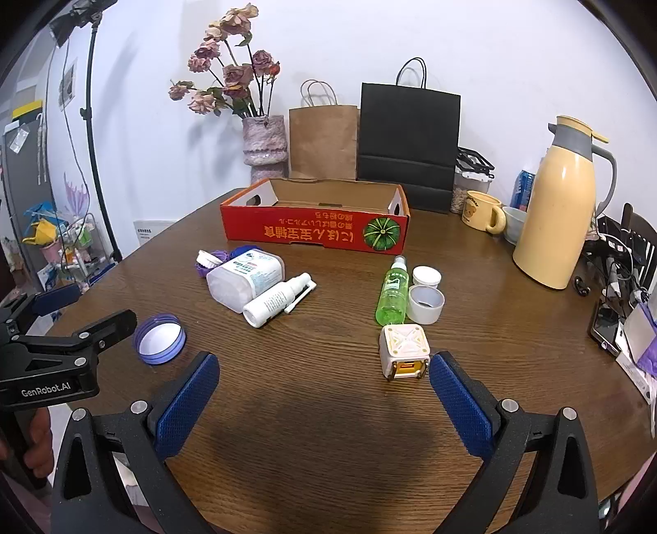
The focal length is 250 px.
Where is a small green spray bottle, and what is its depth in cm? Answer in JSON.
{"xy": [391, 310], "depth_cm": 25.6}
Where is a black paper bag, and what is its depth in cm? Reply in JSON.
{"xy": [409, 127], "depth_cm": 50.6}
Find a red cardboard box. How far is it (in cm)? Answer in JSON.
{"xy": [334, 214], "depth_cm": 37.9}
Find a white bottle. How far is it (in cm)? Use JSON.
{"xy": [274, 299], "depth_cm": 27.1}
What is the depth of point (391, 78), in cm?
51.8
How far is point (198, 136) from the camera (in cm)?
74.3
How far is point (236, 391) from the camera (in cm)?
20.1
